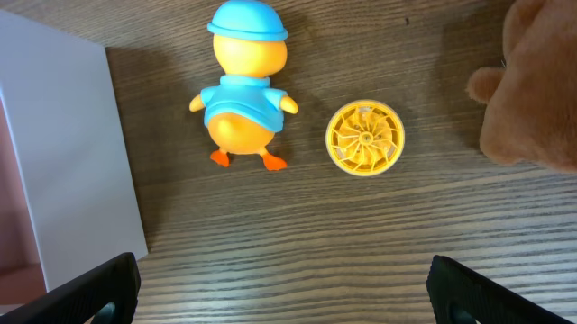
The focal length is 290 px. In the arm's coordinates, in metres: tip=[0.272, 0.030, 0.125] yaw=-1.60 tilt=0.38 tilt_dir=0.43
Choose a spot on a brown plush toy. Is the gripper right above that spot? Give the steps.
Brown plush toy: pixel (526, 90)
Going straight down, the gripper lands at: (317, 189)
Offset right in the picture ≈ 0.112 m
Offset up in the picture ≈ 0.068 m
Picture right, in the arm's axes = (cos(yaw), sin(yaw)) = (cos(-1.60), sin(-1.60)) = (-0.029, -1.000)
Picture up, in the arm's axes = (-sin(yaw), cos(yaw)) = (1.000, -0.029)
Move = offset right × picture right + offset up × picture up = 0.112 × (-0.029, -1.000) + 0.068 × (1.000, -0.029) = (0.065, -0.114) m
New position = tip + move = (0.272, 0.030) + (0.065, -0.114) = (0.337, -0.084) m
Length of the move = √(0.065² + (-0.114)²) = 0.131 m
Lined up (within 0.02 m)? 0.131 ≥ 0.02, so no
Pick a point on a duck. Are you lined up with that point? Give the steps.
Duck: pixel (243, 104)
Going straight down, the gripper lands at: (317, 189)
Offset right in the picture ≈ -0.046 m
Offset up in the picture ≈ 0.063 m
Picture right, in the arm's axes = (cos(yaw), sin(yaw)) = (cos(-1.60), sin(-1.60)) = (-0.029, -1.000)
Picture up, in the arm's axes = (-sin(yaw), cos(yaw)) = (1.000, -0.029)
Move = offset right × picture right + offset up × picture up = -0.046 × (-0.029, -1.000) + 0.063 × (1.000, -0.029) = (0.064, 0.044) m
New position = tip + move = (0.272, 0.030) + (0.064, 0.044) = (0.336, 0.074) m
Length of the move = √(0.064² + 0.044²) = 0.078 m
Lined up (within 0.02 m)? 0.078 ≥ 0.02, so no
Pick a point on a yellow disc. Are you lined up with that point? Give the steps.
Yellow disc: pixel (365, 130)
Going straight down, the gripper lands at: (317, 189)
Offset right in the picture ≈ 0.033 m
Offset up in the picture ≈ 0.047 m
Picture right, in the arm's axes = (cos(yaw), sin(yaw)) = (cos(-1.60), sin(-1.60)) = (-0.029, -1.000)
Picture up, in the arm's axes = (-sin(yaw), cos(yaw)) = (1.000, -0.029)
Move = offset right × picture right + offset up × picture up = 0.033 × (-0.029, -1.000) + 0.047 × (1.000, -0.029) = (0.046, -0.034) m
New position = tip + move = (0.272, 0.030) + (0.046, -0.034) = (0.318, -0.004) m
Length of the move = √(0.046² + (-0.034)²) = 0.057 m
Lined up (within 0.02 m)? 0.057 ≥ 0.02, so no
